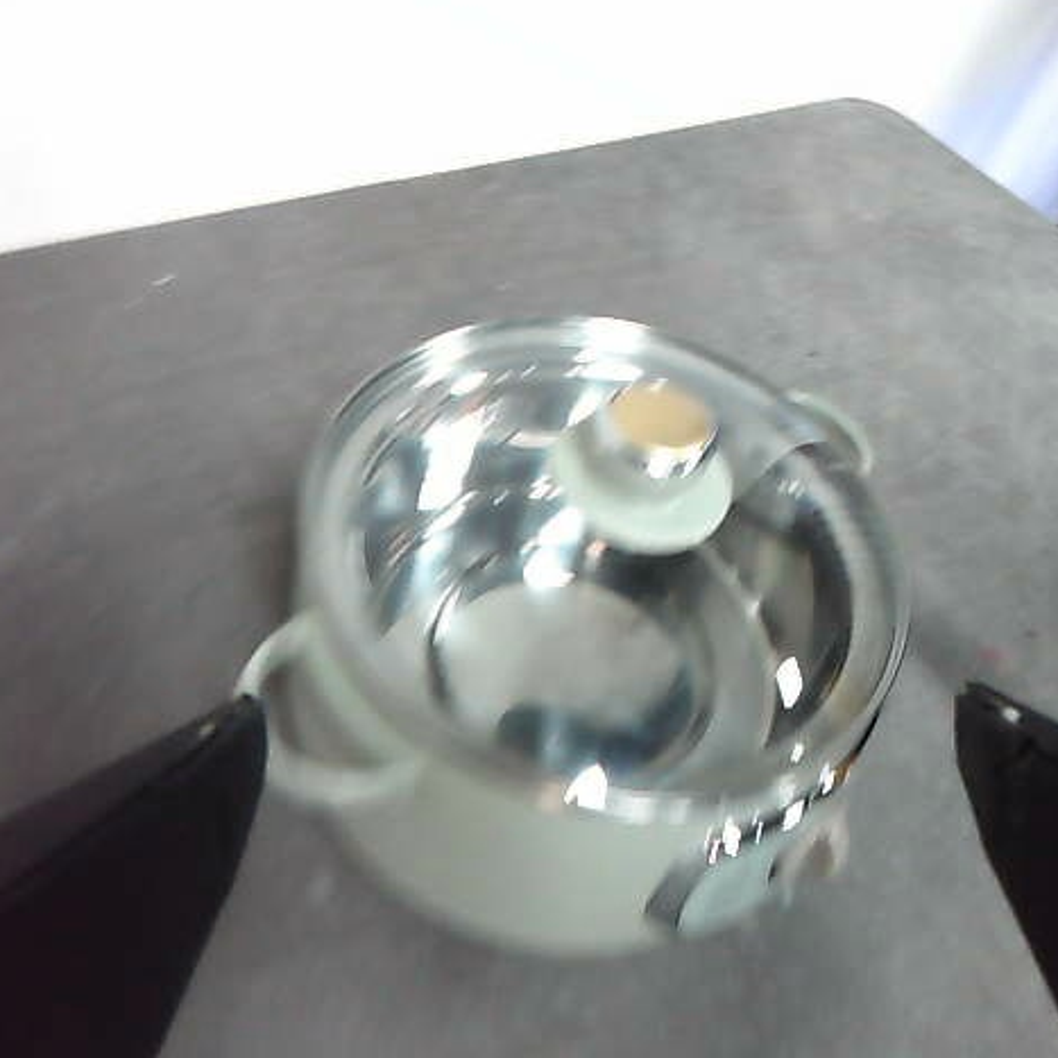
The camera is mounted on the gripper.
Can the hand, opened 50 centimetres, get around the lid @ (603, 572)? Yes.
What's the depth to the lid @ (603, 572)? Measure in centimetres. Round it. 53 centimetres.
